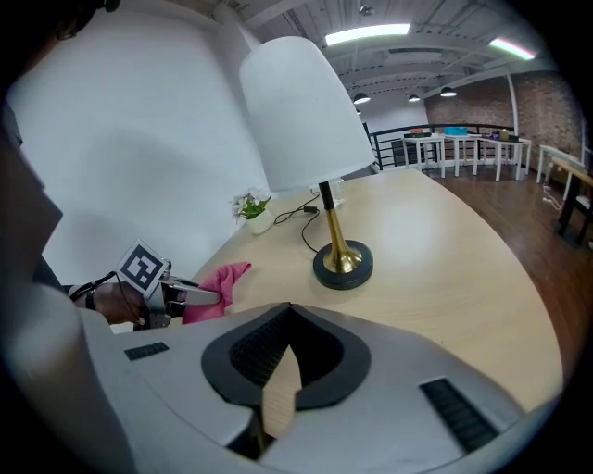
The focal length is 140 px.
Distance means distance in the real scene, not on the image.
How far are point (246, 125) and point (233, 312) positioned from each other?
4.092ft

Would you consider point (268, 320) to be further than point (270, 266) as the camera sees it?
No

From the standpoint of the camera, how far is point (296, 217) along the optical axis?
618 millimetres

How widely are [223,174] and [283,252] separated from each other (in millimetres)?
623

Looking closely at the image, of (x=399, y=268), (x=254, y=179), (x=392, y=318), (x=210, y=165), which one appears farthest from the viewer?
(x=254, y=179)

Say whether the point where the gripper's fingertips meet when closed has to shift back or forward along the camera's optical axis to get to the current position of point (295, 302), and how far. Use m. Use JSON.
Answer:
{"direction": "forward", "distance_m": 0.164}

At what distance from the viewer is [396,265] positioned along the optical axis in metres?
0.244

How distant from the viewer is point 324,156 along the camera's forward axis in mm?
123

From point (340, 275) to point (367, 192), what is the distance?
480mm

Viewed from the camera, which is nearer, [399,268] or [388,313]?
[388,313]

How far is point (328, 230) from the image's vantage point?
44.4cm

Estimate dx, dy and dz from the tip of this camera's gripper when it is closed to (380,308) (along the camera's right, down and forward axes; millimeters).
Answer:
(154, 71, 87)

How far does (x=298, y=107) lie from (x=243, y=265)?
30.9 cm

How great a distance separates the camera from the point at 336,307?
0.748 feet

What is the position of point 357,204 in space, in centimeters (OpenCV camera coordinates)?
(25.6, -12.0, 51.3)

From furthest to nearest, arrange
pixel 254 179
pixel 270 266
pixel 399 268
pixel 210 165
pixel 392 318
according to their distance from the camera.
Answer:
pixel 254 179
pixel 210 165
pixel 270 266
pixel 399 268
pixel 392 318

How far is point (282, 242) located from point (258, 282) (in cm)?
17.6

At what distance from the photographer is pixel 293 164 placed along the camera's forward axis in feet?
0.434

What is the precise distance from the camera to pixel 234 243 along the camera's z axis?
637 millimetres

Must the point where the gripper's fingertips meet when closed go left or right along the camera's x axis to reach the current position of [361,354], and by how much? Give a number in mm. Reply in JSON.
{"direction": "right", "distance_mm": 38}

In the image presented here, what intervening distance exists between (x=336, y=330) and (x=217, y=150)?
95.5 centimetres

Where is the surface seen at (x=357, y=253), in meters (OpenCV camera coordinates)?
(0.138, 0.040, 0.278)

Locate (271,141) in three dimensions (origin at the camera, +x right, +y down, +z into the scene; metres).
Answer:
(-0.023, -0.102, 0.134)

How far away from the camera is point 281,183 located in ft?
0.501

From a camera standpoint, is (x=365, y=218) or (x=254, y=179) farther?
(x=254, y=179)

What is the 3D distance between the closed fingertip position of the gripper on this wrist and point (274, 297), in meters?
0.216

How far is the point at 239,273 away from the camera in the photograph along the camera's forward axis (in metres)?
0.304
